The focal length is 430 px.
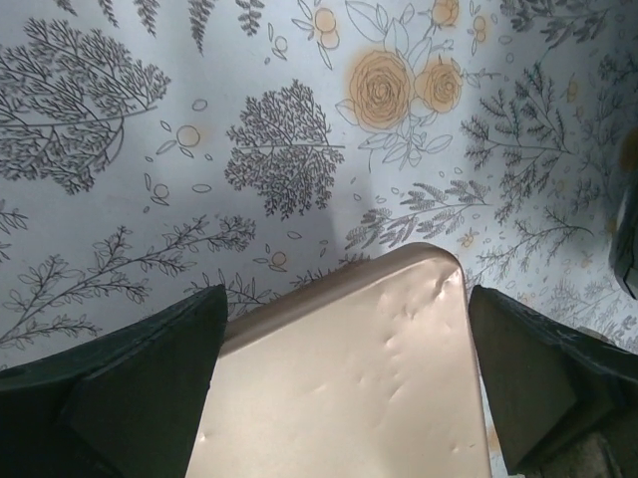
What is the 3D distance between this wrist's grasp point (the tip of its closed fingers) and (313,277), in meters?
0.08

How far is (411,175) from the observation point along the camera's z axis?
24.2cm

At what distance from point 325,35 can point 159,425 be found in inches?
6.82

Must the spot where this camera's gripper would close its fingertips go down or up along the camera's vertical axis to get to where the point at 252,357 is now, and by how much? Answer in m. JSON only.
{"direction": "down", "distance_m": 0.025}

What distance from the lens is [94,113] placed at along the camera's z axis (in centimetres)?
16.9

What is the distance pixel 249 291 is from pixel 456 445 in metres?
0.14

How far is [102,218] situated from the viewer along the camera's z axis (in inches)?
7.08

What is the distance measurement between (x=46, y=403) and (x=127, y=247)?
0.429ft

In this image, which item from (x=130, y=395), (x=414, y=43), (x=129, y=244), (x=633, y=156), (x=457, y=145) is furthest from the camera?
(x=633, y=156)

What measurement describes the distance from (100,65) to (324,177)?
0.10m

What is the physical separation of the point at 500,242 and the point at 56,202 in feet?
0.85

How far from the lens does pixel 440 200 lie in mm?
257

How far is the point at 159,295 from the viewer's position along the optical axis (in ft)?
0.65

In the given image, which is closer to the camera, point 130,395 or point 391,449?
point 130,395

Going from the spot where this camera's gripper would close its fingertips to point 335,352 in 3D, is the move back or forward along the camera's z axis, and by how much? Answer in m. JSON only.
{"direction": "forward", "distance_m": 0.030}

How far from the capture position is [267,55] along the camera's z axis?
0.623 feet

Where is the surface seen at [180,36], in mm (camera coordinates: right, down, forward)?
(-54, -80, 174)

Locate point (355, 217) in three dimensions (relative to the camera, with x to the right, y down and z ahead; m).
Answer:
(0.020, -0.012, 0.233)

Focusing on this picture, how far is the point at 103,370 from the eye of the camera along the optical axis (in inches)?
3.09

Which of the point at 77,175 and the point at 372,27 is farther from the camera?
the point at 372,27

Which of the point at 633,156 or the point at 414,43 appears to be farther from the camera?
the point at 633,156

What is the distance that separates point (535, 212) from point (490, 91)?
102 mm

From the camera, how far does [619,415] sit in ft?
0.21

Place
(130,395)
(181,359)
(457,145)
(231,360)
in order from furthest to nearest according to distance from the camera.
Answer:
(457,145) → (231,360) → (181,359) → (130,395)

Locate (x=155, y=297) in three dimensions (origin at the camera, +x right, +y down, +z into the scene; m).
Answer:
(-0.073, 0.026, 0.198)

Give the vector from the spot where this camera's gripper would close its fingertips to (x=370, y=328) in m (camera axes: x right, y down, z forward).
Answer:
(0.011, 0.018, 0.032)

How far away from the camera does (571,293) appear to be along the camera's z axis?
35.4 centimetres
